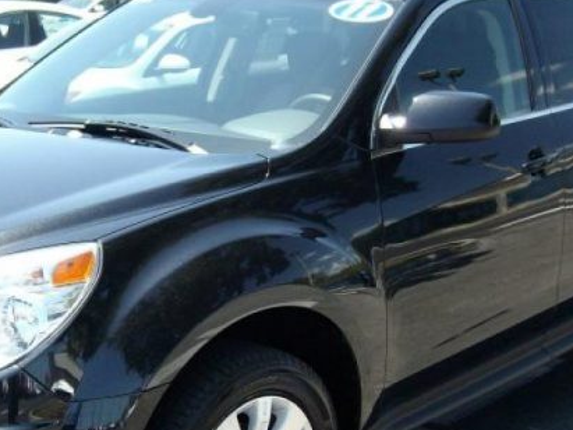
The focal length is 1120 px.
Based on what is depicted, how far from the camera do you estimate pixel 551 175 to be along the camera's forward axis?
4.30m

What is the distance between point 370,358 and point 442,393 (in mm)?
543

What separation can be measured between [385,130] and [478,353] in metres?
0.97

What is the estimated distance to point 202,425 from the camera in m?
2.88

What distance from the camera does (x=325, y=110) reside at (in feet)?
11.8

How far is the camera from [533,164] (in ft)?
13.8

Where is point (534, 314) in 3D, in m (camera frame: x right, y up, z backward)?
(0.95, -0.38, -4.33)

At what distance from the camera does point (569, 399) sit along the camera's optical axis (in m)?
5.17

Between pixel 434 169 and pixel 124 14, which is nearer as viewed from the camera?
pixel 434 169

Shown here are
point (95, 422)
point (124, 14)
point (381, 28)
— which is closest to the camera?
point (95, 422)

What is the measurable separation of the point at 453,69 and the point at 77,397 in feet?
6.63

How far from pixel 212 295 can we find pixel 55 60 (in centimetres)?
191

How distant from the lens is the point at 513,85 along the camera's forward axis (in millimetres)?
4317

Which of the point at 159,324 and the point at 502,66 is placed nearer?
the point at 159,324

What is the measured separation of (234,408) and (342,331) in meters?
0.51

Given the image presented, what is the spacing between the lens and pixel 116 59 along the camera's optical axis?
4324 mm

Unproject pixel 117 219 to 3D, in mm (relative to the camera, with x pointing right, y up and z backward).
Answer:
(-444, -12, -2935)

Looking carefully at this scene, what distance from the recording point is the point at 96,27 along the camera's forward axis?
15.3 ft

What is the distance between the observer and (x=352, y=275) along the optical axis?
3365 millimetres

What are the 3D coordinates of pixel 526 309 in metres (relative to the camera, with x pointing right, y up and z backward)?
(0.90, -0.35, -4.26)

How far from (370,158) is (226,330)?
830mm

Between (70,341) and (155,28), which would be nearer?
(70,341)

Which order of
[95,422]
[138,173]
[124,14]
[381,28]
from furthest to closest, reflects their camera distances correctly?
[124,14], [381,28], [138,173], [95,422]
